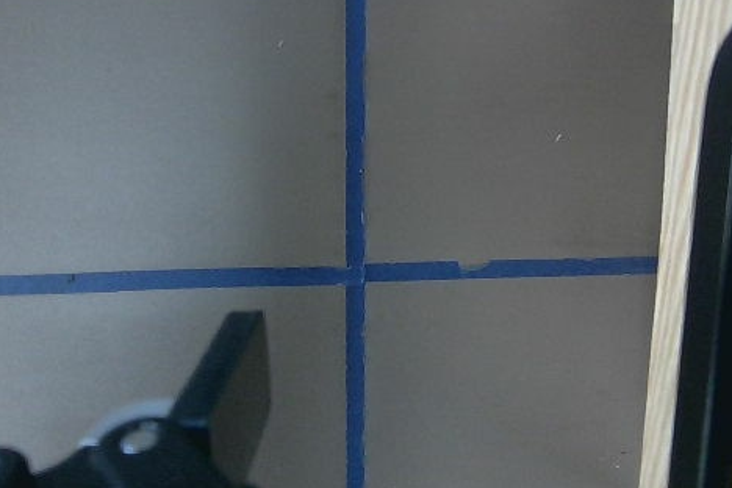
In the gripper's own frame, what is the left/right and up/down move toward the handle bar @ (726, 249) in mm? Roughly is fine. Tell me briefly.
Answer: Jog 37 millimetres to the right and 31 millimetres up.
